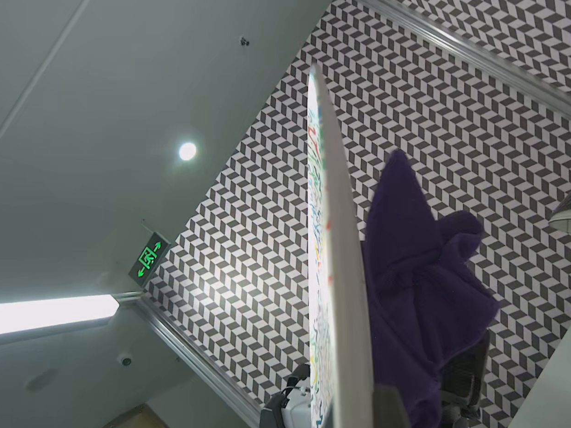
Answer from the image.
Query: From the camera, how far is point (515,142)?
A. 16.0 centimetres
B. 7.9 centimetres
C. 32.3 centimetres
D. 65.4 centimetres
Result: D
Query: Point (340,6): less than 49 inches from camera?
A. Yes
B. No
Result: A
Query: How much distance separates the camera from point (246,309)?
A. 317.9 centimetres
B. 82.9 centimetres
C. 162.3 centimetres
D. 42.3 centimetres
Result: B
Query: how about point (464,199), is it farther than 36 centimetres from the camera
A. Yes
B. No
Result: A
